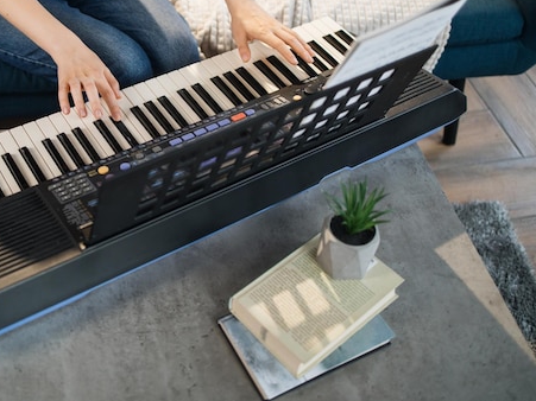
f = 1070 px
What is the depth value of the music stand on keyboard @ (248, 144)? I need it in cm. 157.1cm.
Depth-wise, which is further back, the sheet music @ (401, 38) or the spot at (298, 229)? The spot at (298, 229).
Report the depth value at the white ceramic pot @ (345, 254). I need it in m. 1.615m.
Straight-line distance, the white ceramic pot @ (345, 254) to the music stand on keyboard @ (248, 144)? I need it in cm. 22.7cm.
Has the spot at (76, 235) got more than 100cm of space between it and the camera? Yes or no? Yes.
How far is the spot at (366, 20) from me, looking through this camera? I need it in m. 2.401m.
